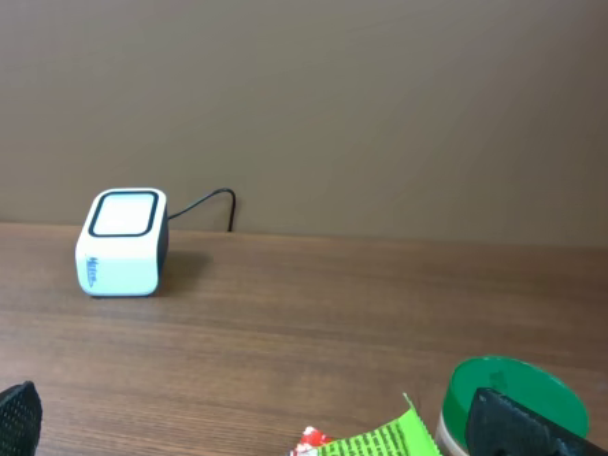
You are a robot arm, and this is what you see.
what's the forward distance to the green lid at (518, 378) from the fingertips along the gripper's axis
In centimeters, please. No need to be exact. About 12 cm, forward only.
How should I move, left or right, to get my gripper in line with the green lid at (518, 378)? I'd say right.
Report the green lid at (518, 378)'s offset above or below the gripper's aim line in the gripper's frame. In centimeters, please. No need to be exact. It's 10 cm down in the gripper's frame.
